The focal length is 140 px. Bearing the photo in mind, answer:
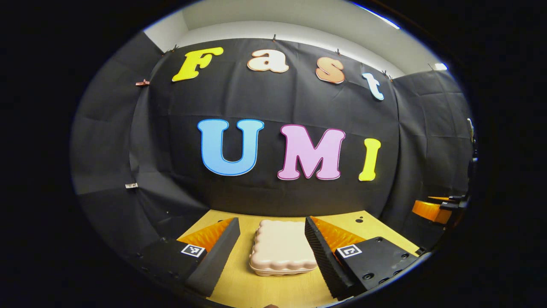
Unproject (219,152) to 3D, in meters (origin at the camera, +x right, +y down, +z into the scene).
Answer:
(-0.277, -0.025, 0.641)

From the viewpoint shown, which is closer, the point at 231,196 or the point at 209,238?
the point at 209,238

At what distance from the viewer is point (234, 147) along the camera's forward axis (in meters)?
0.654

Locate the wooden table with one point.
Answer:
(273, 291)

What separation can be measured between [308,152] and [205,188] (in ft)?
1.997

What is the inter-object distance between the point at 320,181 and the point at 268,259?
53.7 cm

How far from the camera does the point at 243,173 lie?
676 millimetres

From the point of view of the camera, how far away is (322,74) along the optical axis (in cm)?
67.3

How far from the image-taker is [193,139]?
0.626 m

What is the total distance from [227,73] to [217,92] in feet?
0.473

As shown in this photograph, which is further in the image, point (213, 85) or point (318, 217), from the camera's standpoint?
point (318, 217)

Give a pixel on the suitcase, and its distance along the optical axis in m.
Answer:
(282, 247), 0.371 m

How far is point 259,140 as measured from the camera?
669mm

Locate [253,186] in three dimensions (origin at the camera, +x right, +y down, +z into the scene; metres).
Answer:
(-0.120, 0.178, 0.711)

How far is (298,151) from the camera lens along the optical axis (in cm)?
68.6

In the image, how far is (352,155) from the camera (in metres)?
0.727

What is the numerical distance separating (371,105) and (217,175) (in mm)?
1076

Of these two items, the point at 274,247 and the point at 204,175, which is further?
the point at 204,175

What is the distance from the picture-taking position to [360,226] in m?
0.637
